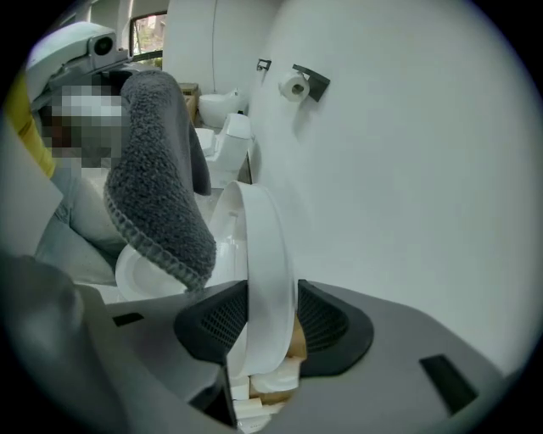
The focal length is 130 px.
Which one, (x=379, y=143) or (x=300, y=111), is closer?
(x=379, y=143)

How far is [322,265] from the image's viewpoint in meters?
0.389

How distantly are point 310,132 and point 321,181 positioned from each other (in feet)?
0.695

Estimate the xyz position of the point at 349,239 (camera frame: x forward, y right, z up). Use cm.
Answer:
(30.1, 20.2, -5.5)

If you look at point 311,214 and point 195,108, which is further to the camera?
point 195,108

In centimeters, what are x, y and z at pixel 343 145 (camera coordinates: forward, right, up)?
(29.8, 19.8, 20.1)

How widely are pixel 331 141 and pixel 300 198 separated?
239 millimetres

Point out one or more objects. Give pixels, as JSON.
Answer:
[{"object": "raised toilet lid", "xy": [266, 247]}]

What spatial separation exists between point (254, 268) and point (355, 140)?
366mm

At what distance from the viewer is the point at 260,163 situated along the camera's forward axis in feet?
3.317

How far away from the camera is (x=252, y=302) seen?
9.4 cm

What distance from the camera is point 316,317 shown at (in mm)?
76

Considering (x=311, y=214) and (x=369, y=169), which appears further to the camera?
(x=311, y=214)

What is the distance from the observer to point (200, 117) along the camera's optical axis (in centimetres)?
149.0

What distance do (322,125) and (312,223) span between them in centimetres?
33.9

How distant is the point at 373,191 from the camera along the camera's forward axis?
236mm

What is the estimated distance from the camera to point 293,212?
0.562 metres

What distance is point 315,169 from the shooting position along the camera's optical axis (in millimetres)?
415
